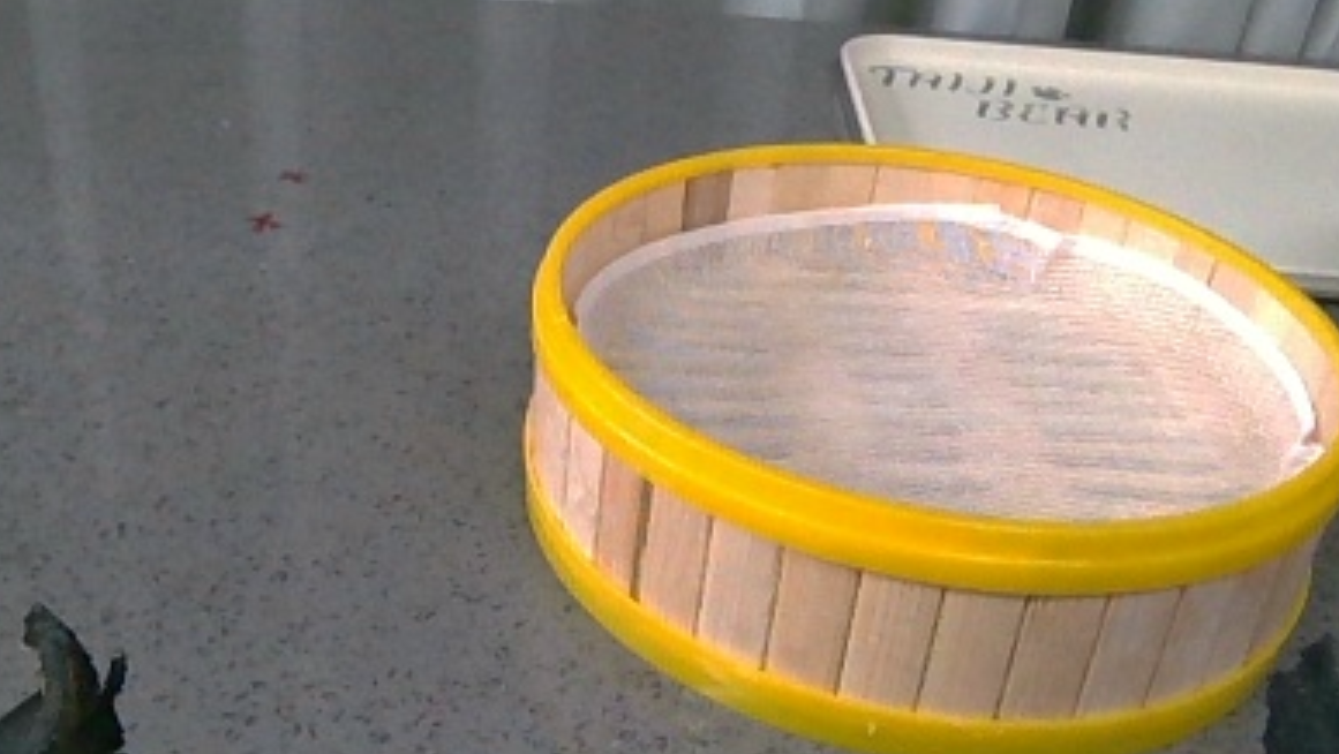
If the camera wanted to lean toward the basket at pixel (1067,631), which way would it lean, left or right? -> right
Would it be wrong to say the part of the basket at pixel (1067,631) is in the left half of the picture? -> yes
